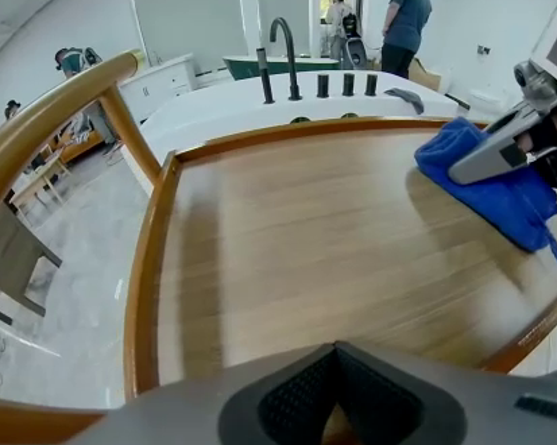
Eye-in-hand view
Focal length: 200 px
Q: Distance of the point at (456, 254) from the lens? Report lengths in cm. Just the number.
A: 12.1
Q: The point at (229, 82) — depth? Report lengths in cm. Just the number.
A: 114.7
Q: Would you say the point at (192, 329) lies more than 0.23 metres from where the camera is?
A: No.
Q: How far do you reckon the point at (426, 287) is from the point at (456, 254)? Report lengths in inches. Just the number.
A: 1.8
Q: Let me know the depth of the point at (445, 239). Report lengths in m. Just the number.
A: 0.131
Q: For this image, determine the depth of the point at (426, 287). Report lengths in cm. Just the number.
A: 11.1
